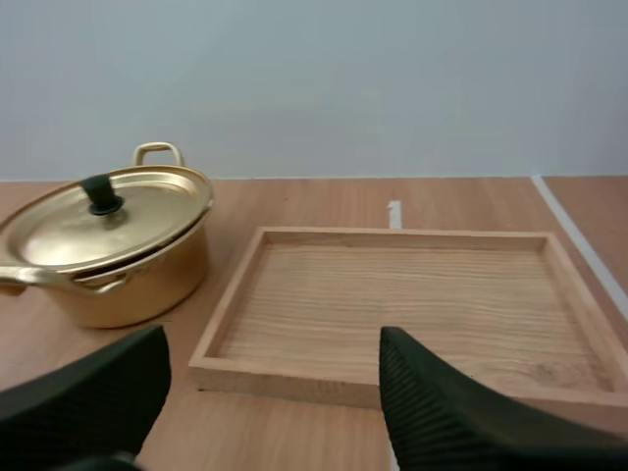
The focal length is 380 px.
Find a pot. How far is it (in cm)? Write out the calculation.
Pixel: (112, 244)
Endpoints: (39, 287), (213, 196)
Span in pixels = sqrt((213 - 39)^2 + (287 - 196)^2) = 196 px
Real span ≈ 13.8 cm
Depth = focal length * real span / span in pixels = 380 * 13.8 / 196 = 26.8 cm
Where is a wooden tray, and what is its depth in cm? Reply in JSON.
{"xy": [500, 303], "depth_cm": 27.8}
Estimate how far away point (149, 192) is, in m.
0.342
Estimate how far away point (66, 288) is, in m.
0.235
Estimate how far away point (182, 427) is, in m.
0.231
